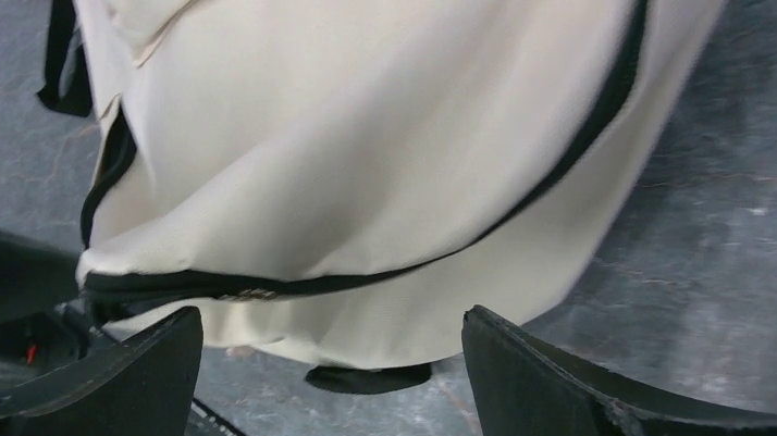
On which side of the partly undone black zipper near column 110, row 290, left or right as the camera sees it, should a brace go so it doesn't tip when the gripper pushes it sideways?
A. left
B. right
Answer: A.
If the partly undone black zipper near column 110, row 290 were pushed to the left in the image, would it end up nearer the photo's centre?
A. no
B. yes
Answer: A.
